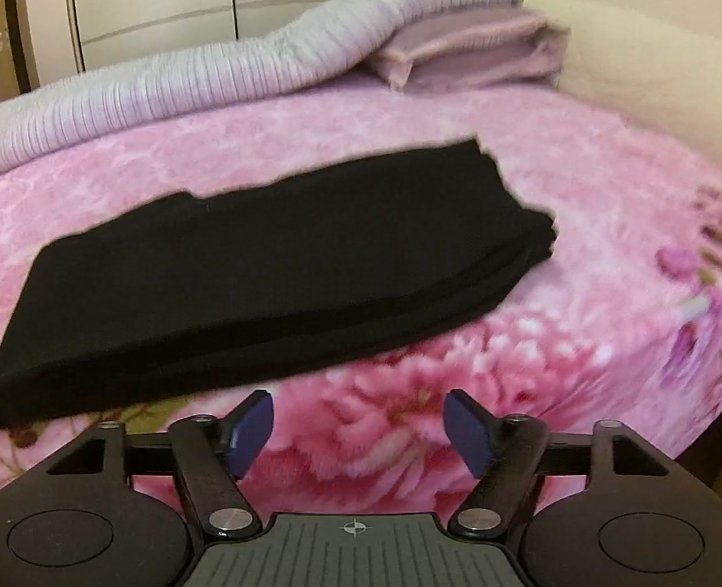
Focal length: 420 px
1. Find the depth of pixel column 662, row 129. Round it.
It's about 0.64 meters away.
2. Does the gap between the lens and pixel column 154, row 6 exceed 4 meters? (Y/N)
N
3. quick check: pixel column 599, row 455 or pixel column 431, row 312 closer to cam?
Pixel column 599, row 455 is closest.
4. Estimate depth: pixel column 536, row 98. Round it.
Approximately 0.82 meters.
